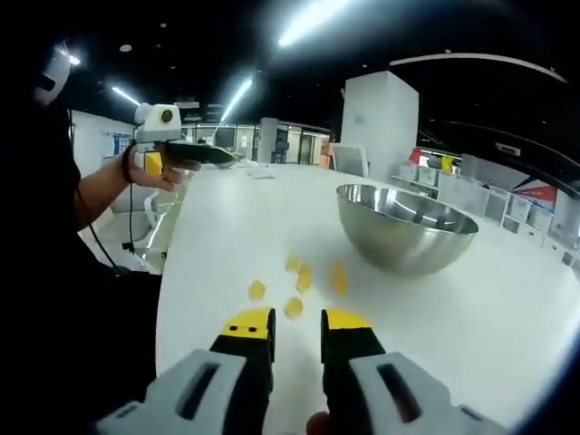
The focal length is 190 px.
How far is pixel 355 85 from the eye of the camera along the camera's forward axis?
2.88 m

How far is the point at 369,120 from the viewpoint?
279.8cm

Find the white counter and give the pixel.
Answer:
(227,236)

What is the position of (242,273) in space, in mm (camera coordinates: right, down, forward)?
(-63, 60, 197)

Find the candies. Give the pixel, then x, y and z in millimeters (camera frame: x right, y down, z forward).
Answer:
[304, 279], at (4, 66, 199)

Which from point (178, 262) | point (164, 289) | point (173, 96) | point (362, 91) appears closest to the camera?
point (164, 289)

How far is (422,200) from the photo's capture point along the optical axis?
269 mm

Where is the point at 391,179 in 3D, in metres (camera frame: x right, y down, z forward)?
(1.448, -0.609, 2.728)

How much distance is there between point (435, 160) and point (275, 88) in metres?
4.11

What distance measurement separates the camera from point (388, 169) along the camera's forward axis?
2749 millimetres

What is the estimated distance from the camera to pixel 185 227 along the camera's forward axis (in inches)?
11.17

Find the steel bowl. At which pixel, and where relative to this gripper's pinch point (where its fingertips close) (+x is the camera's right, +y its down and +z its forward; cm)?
(407, 227), offset (7.8, -4.8, 1.4)

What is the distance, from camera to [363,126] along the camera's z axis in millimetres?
2917

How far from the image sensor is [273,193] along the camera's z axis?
583mm

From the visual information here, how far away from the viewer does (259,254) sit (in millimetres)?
239

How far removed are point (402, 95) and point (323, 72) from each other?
1.67 m

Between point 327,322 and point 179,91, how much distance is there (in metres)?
6.03

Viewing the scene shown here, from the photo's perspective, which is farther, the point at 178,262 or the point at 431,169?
the point at 431,169

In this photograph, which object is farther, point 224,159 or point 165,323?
point 224,159

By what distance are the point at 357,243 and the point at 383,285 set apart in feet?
0.20
